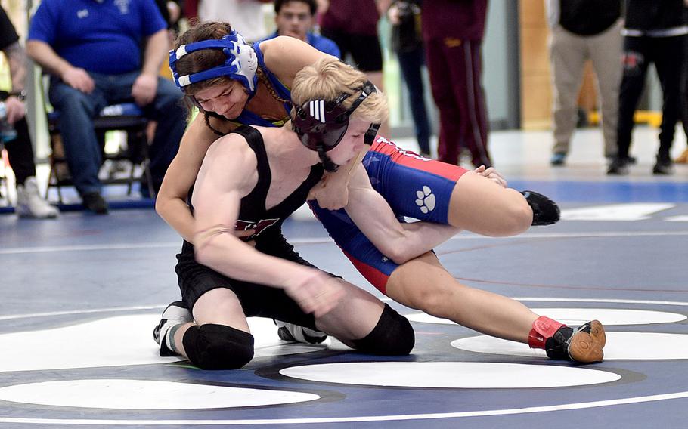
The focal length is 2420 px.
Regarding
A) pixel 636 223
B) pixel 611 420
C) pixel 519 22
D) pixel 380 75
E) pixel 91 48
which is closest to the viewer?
pixel 611 420

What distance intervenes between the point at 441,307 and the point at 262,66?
34.9 inches

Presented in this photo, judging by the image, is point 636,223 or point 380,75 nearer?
point 636,223

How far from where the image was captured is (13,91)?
14.5 meters

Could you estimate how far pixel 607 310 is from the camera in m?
7.52

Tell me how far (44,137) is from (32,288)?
671 inches

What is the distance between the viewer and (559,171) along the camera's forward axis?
61.6 ft

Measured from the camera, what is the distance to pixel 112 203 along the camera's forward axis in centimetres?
1617

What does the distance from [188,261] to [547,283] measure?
6.93 feet

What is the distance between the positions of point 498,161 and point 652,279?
13.0m

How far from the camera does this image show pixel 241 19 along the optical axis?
16.5 m

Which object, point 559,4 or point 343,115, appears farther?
point 559,4

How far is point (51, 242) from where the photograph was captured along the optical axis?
12.1 meters

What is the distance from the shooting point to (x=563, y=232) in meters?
11.7

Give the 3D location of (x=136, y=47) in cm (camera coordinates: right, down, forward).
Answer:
(-133, -108, 1557)

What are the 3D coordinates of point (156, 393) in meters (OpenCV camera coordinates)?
(-0.44, 0.42, 5.63)

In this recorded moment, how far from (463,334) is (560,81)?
12.3m

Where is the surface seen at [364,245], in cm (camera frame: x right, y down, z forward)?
(6, 9, 690)

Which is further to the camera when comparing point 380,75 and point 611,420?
point 380,75

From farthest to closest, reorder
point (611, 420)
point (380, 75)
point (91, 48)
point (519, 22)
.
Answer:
point (519, 22)
point (380, 75)
point (91, 48)
point (611, 420)

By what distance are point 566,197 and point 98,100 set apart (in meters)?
2.97

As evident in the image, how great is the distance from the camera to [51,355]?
669 cm

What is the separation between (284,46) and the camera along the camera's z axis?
6.80 meters
